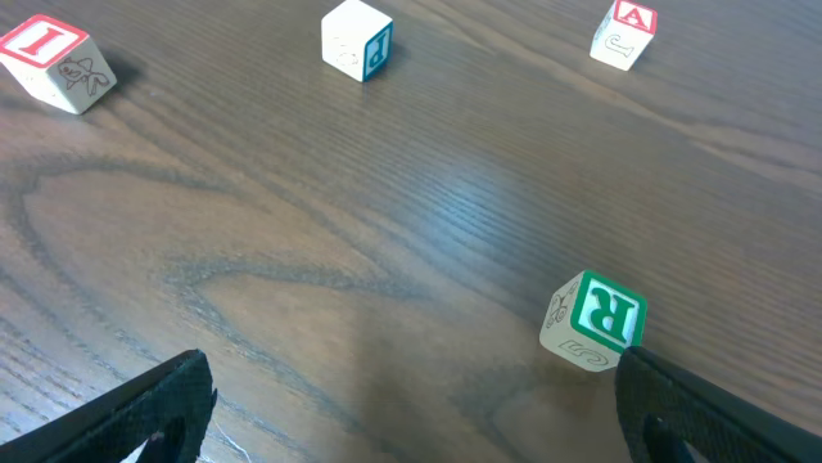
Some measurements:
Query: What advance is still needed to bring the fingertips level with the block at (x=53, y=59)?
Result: 0.135 m more.
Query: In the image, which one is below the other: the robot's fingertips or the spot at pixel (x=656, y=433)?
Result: In the image, the spot at pixel (x=656, y=433) is below the robot's fingertips.
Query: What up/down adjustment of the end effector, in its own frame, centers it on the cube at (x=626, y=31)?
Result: For the arm to point straight at the cube at (x=626, y=31), its up/down shift in the end effector's frame is 0.077 m up.
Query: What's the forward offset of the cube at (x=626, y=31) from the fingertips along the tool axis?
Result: Around 0.232 m forward.
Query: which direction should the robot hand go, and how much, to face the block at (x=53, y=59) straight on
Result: Shift it 0.166 m to the left and 0.063 m up.
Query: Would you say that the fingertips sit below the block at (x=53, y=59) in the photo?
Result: Yes.
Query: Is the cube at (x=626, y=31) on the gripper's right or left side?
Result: The cube at (x=626, y=31)? right.
